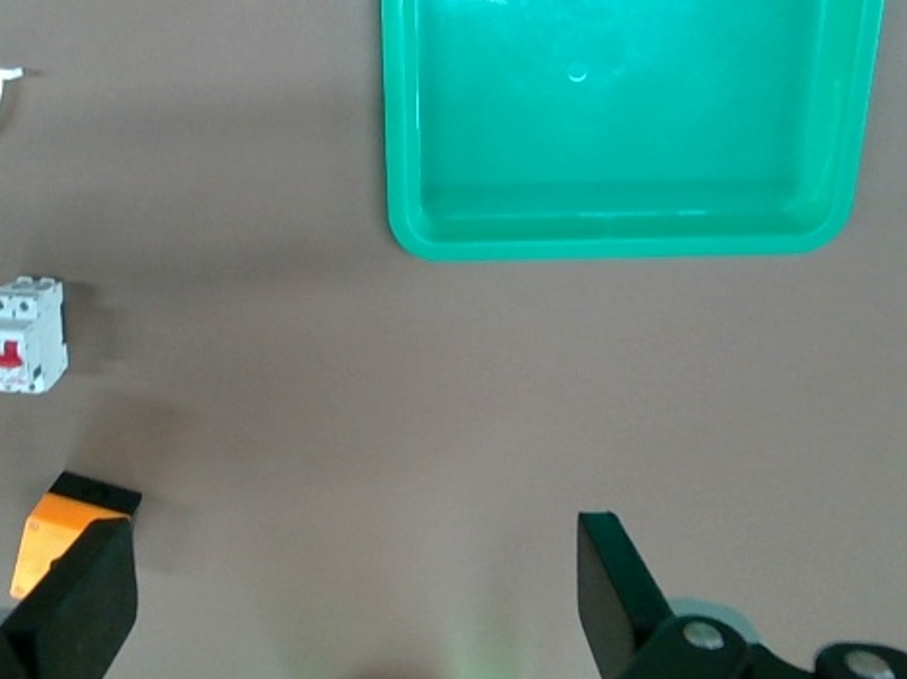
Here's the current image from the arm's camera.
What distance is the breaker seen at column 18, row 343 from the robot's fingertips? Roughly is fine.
0.45 meters
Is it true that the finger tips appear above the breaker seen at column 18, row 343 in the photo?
no
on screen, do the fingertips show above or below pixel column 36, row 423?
below
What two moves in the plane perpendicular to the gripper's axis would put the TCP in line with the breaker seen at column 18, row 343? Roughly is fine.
left 0.26 meters, then down 0.05 meters
